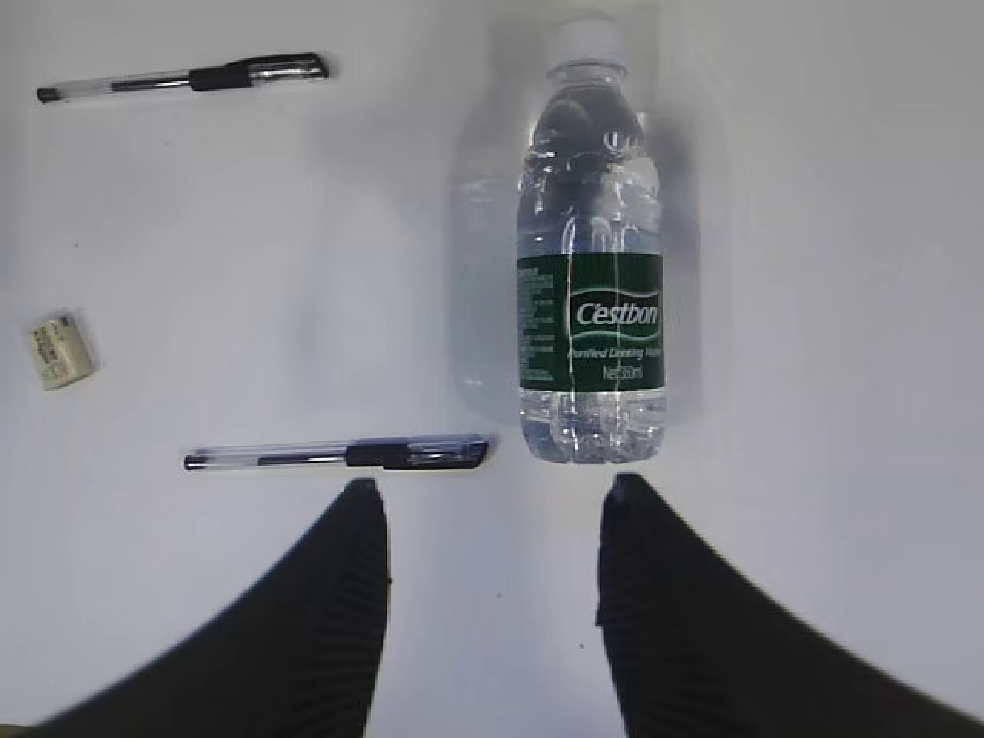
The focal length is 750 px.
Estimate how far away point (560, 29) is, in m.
0.305
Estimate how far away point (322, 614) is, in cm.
8.0
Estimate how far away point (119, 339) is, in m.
0.384
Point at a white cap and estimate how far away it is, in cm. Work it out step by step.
Location: (581, 39)
Opposite edges: (550, 43), (621, 41)
Size in the image = sqrt((621 - 550)^2 + (43 - 41)^2) = 71 px
True size: about 2.8 cm
Distance = focal length * true size / size in the image = 750 * 2.8 / 71 = 29.6 cm
